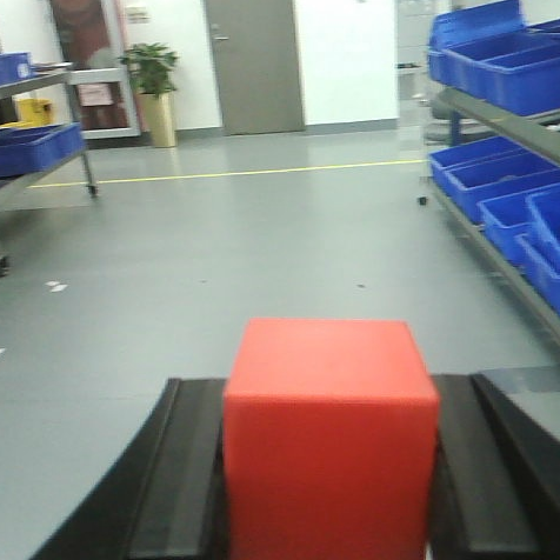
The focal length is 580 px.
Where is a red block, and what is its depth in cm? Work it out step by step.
Position in the image: (333, 401)
Opposite edges: (224, 439), (435, 439)
Apparent span = 435 - 224 = 211 px
Actual span ≈ 3.5 cm
Distance = focal length · actual span / apparent span = 580 · 3.5 / 211 = 9.6 cm
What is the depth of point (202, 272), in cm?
274.7
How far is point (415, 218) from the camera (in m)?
3.22
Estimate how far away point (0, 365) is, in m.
2.12
